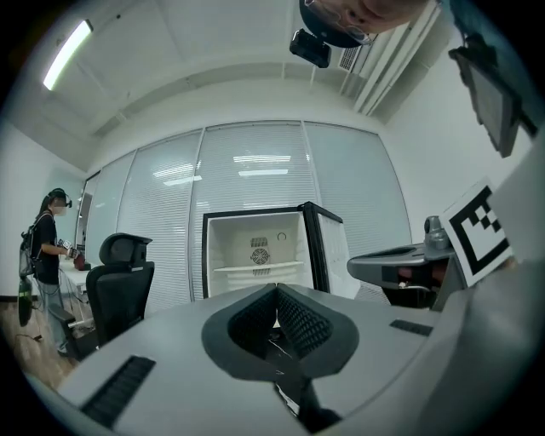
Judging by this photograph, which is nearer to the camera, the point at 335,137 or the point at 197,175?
the point at 197,175

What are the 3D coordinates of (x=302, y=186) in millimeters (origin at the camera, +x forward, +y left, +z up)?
(1065, -245, 277)

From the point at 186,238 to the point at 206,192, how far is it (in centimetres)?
41.9

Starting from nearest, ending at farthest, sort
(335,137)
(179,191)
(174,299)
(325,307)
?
(325,307) < (174,299) < (179,191) < (335,137)

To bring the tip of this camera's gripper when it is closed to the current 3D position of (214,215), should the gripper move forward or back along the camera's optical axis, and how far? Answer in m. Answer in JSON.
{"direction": "forward", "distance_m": 0.375}

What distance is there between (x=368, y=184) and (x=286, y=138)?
0.949 meters

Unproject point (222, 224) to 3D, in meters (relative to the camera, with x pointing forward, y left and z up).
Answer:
(0.520, 0.216, -0.022)

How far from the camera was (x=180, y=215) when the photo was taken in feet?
3.211

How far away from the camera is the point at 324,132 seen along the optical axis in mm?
1218

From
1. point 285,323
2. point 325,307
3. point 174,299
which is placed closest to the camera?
point 325,307

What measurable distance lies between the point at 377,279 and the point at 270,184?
1.023 m

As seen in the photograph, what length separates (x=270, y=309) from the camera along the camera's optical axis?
9.5 centimetres

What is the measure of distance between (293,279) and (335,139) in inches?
57.11

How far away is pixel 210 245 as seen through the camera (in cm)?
46.4

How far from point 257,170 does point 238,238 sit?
68.1 centimetres

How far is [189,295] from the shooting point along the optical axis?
84.3 centimetres

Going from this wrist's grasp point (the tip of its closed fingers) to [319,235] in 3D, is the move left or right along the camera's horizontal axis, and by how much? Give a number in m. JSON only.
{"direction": "right", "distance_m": 0.156}

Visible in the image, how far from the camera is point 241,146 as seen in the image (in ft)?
3.775

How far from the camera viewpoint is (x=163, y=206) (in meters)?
0.992

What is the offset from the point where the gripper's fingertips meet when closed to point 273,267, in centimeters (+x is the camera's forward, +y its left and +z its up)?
(52.5, 0.9, -19.6)

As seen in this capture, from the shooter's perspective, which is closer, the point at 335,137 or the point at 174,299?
the point at 174,299

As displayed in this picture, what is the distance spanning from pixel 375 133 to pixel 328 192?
1.289 metres

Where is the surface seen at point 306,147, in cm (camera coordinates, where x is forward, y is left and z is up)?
(116.4, -31.9, 71.3)

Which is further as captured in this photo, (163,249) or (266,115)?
(266,115)

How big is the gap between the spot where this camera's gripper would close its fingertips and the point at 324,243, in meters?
0.384

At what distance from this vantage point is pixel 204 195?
102.2cm

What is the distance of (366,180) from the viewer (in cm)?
110.6
